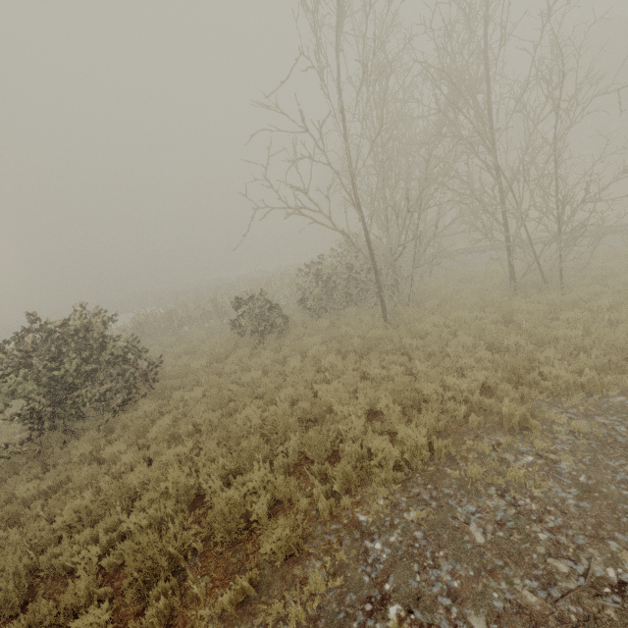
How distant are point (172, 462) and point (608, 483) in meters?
6.93

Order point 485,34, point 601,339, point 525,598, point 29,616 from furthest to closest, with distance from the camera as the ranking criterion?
point 485,34, point 601,339, point 29,616, point 525,598

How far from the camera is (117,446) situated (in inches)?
284

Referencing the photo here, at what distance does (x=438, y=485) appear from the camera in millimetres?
4824

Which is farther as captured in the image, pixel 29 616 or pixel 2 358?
pixel 2 358

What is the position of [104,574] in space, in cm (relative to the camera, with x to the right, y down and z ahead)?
(-312, 388, 467)

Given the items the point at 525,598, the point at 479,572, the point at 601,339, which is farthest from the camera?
the point at 601,339

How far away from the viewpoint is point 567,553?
11.7ft

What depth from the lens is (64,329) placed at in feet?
29.2

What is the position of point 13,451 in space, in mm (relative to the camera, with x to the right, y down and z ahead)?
(-7835, 3591, 8180)

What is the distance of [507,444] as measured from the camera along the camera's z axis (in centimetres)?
526

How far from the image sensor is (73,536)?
202 inches

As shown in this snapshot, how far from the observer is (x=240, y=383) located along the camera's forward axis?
32.6 feet

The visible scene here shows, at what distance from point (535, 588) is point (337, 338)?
26.8 ft

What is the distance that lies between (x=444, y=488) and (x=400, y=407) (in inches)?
89.8

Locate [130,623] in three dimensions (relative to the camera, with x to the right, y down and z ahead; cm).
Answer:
(-210, 353, 358)

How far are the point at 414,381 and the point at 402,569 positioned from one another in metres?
4.56

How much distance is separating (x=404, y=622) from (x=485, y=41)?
1453cm

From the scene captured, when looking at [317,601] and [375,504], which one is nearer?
[317,601]

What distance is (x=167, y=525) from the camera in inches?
204

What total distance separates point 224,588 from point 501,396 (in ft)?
18.8

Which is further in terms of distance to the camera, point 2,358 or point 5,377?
point 2,358
